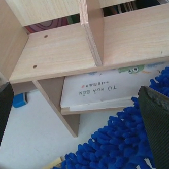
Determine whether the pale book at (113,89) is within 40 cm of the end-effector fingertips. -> Yes.
